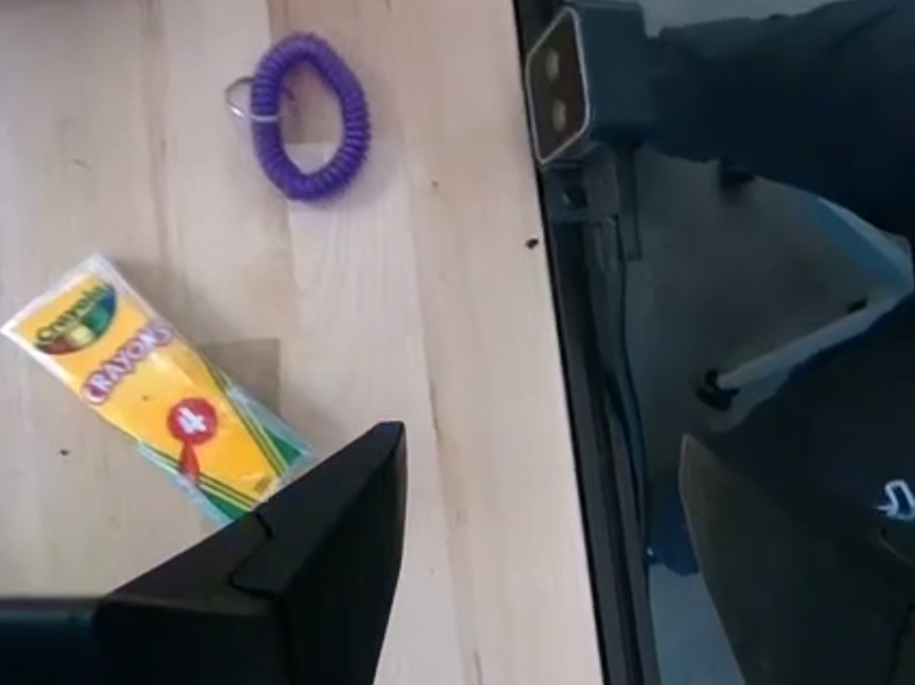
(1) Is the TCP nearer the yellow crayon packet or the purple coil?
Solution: The yellow crayon packet.
